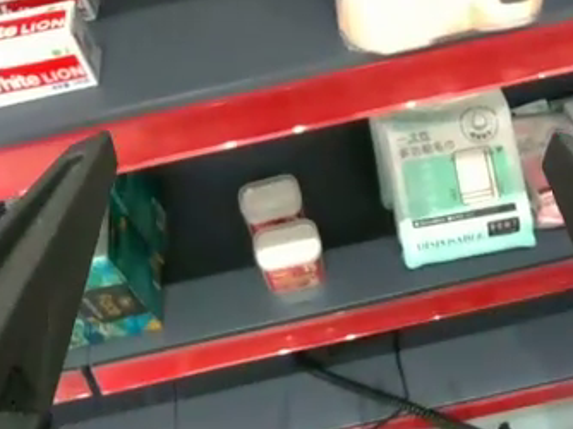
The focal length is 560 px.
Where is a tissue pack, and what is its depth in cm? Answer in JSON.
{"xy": [453, 174], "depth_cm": 71.6}
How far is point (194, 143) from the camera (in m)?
0.423
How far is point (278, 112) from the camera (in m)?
0.419
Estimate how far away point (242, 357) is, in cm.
69.9
